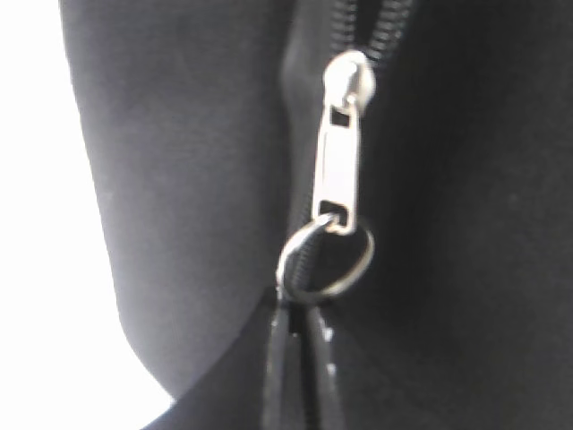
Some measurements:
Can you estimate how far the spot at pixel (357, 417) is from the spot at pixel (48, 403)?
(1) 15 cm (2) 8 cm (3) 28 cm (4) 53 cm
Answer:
(1)
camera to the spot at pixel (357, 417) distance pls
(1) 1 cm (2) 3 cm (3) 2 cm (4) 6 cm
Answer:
(4)
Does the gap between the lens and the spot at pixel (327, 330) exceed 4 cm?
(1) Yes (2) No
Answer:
(1)
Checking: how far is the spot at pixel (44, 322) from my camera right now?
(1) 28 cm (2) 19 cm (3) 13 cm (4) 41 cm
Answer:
(2)
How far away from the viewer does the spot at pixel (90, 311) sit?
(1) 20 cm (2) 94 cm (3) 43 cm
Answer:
(1)
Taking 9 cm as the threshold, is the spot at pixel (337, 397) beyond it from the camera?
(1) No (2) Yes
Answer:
(1)
